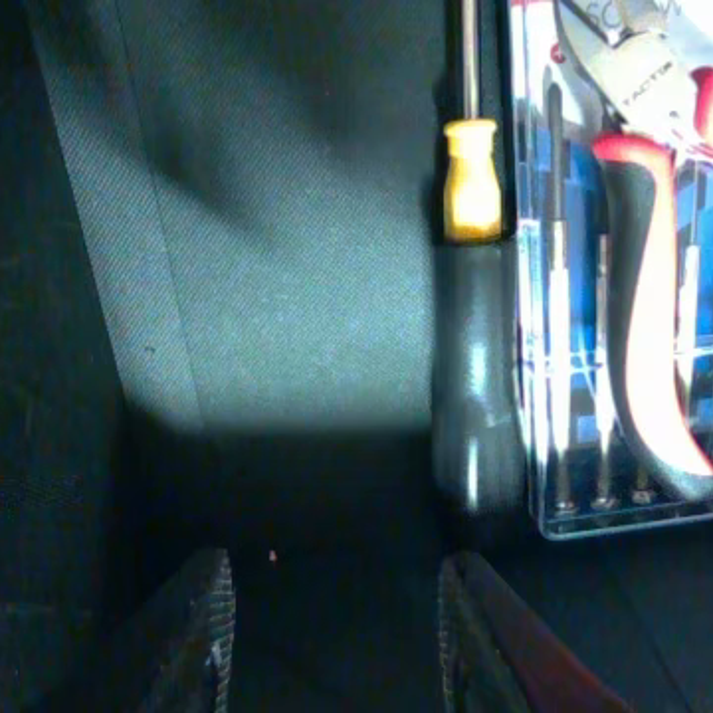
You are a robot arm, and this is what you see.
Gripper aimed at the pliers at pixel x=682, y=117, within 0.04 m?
No
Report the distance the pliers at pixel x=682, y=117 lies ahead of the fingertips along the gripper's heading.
About 0.055 m
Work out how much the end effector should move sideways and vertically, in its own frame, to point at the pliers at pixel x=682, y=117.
Right 0.064 m / up 0.060 m
